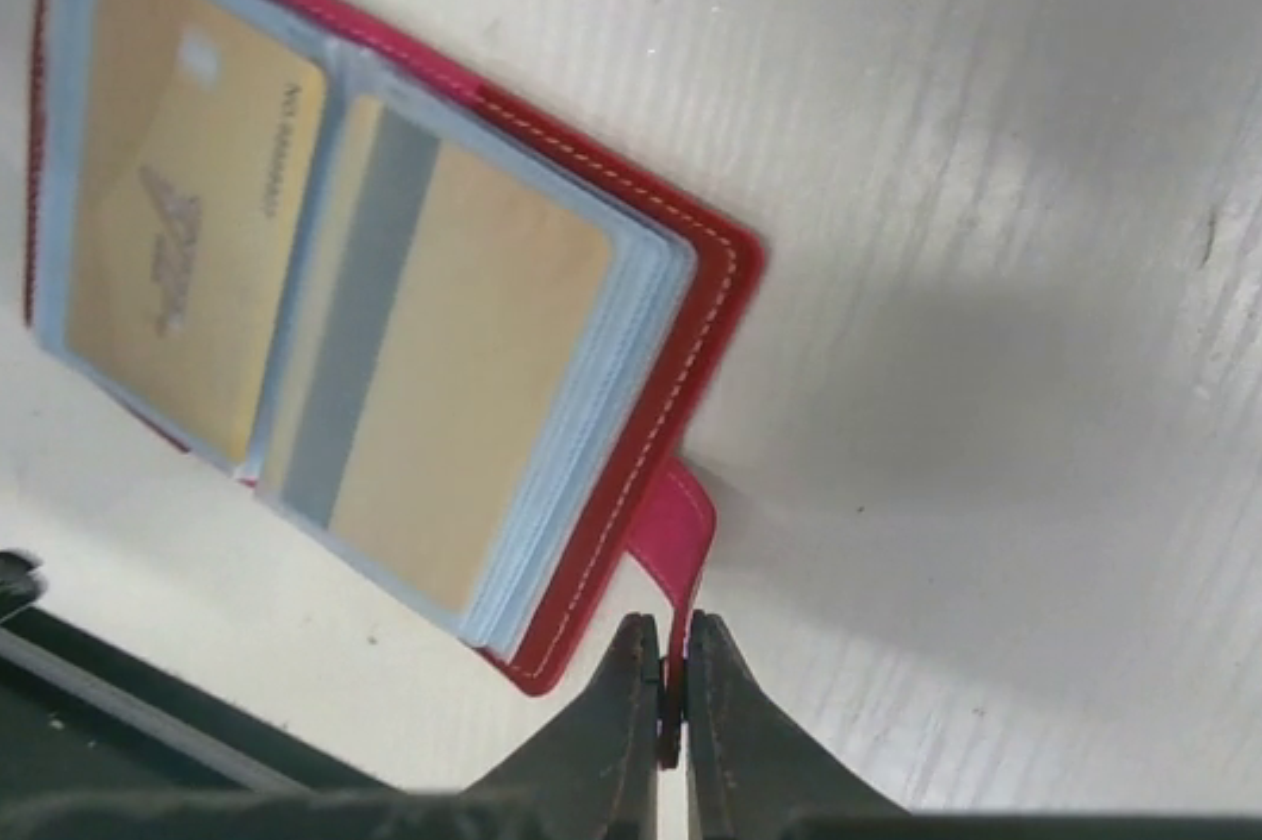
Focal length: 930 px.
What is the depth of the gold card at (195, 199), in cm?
19.2
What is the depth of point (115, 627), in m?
0.258
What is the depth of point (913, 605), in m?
0.163
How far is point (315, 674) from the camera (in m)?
0.232
